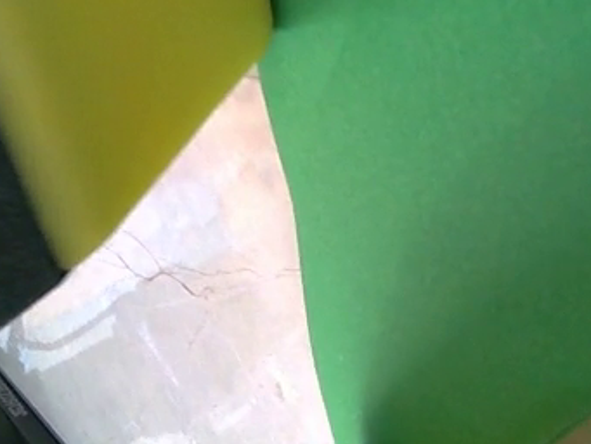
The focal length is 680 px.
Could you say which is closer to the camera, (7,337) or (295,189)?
(295,189)

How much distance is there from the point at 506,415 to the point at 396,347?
0.68 inches

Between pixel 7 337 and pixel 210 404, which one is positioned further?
pixel 7 337

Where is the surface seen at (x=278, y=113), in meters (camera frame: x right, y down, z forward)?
(-0.002, -0.014, 0.089)

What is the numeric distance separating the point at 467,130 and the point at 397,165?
11 millimetres

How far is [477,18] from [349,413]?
0.065 meters

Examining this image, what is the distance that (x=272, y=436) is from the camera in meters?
0.134

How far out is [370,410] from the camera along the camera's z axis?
3.87 inches

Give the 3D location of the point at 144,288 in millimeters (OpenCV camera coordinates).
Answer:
(-34, 15, 156)

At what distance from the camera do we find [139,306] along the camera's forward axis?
16.3 centimetres

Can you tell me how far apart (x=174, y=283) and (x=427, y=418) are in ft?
0.227

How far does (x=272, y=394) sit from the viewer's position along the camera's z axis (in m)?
0.126

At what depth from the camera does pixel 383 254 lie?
83 millimetres

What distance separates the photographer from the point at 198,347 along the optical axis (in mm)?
145

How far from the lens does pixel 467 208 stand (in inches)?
2.74

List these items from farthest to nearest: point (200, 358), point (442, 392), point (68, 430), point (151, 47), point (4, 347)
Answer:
point (4, 347)
point (68, 430)
point (200, 358)
point (442, 392)
point (151, 47)

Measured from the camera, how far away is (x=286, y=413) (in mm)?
125

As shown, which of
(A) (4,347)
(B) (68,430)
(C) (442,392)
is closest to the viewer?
(C) (442,392)

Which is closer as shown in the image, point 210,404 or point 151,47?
point 151,47

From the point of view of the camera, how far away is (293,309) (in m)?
0.107

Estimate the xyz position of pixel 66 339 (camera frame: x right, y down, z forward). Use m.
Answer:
(-0.077, 0.040, 0.236)

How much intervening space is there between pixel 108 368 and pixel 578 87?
182mm

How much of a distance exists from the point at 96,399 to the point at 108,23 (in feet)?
0.665
